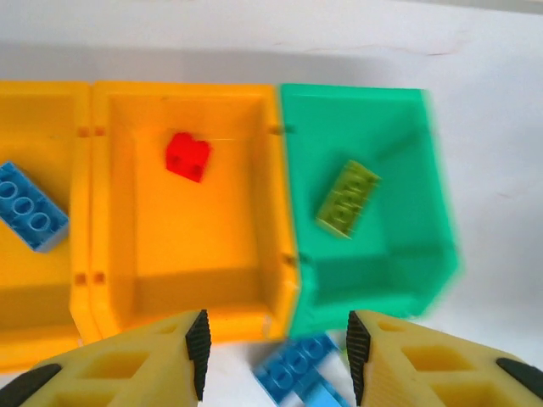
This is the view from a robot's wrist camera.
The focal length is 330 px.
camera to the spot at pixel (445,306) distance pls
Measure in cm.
About 31.5 centimetres.
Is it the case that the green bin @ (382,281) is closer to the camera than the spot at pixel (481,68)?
Yep.
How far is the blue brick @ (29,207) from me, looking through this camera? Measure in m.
About 0.235 metres.
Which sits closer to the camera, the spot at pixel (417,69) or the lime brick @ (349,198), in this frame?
The lime brick @ (349,198).
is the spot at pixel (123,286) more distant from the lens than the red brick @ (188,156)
Nope.
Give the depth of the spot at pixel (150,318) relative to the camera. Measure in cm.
About 23.3 centimetres.
